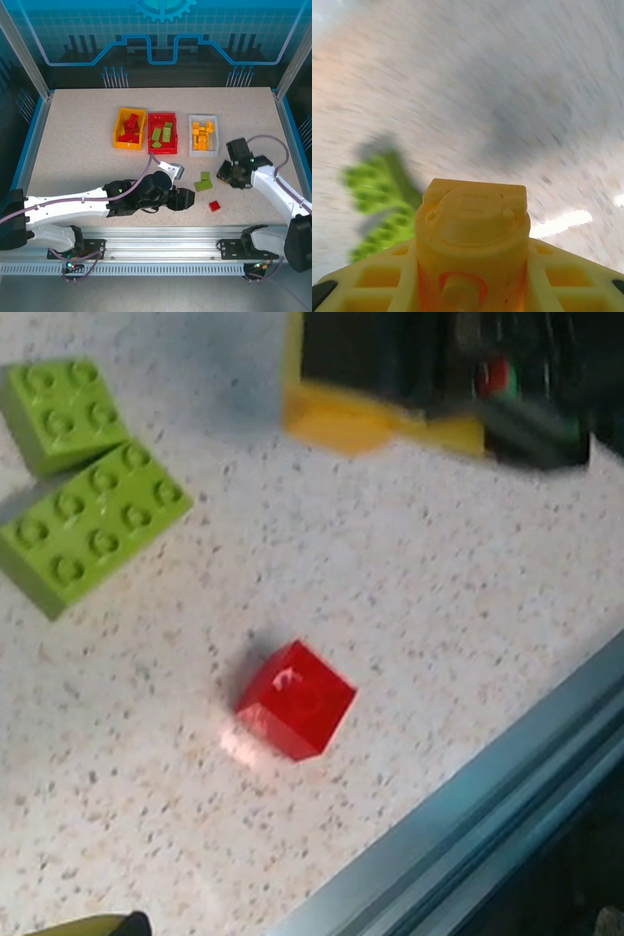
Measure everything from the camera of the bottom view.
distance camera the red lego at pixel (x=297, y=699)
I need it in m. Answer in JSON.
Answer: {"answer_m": 0.285}
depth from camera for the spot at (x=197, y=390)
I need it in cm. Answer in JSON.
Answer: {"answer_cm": 33.2}
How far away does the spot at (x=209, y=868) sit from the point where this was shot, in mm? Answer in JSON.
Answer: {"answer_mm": 273}
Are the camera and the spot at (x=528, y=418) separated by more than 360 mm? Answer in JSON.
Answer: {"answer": false}
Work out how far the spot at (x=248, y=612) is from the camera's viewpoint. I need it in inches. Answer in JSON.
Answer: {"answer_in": 12.3}
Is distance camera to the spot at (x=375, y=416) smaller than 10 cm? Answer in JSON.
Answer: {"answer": false}
